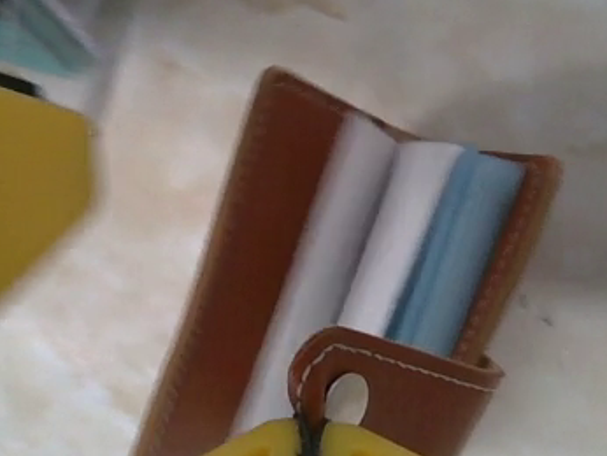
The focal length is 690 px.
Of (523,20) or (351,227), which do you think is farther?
(523,20)

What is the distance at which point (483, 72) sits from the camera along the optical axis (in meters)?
0.20

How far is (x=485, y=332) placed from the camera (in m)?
0.13

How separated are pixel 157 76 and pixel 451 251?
154mm

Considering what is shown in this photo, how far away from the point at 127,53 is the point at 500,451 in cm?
18.6

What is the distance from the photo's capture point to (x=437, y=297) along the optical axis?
5.27 inches

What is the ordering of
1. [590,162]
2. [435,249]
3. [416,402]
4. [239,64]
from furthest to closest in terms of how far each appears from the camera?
[239,64] → [590,162] → [435,249] → [416,402]

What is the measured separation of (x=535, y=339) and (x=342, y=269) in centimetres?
7.5

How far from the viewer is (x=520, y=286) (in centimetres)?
19.1

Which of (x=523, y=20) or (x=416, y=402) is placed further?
(x=523, y=20)

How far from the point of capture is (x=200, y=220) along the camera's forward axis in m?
0.24

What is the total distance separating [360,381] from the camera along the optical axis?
99 millimetres

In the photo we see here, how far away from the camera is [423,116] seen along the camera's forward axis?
205 millimetres

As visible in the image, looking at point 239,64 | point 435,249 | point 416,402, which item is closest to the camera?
point 416,402

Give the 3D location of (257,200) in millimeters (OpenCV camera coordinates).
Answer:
(-10, -6, 145)

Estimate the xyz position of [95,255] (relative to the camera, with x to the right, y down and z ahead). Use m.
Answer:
(-0.077, 0.010, 0.257)

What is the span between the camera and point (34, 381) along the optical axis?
267 mm

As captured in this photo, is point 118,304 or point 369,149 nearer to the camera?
point 369,149

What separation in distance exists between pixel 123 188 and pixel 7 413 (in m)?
0.10

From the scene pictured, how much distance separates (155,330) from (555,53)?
0.16 m

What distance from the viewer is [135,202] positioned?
25.0cm

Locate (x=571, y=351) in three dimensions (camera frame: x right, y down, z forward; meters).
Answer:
(0.072, 0.033, 0.185)

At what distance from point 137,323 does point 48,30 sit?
106 mm
